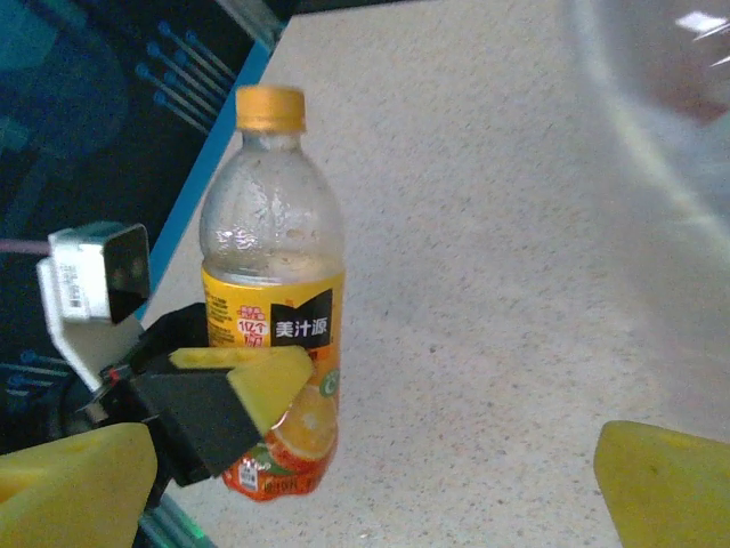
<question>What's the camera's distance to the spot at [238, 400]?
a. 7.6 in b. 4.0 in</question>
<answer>a.</answer>
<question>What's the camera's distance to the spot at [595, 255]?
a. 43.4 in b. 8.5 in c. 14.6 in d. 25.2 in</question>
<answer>c.</answer>
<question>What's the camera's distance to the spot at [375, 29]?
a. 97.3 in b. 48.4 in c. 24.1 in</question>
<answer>c.</answer>
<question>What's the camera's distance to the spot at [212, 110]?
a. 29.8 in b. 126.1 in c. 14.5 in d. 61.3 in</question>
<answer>a.</answer>
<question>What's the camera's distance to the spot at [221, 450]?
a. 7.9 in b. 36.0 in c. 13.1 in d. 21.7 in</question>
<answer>a.</answer>
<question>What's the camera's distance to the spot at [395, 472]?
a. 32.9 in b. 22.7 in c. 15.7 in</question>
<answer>c.</answer>
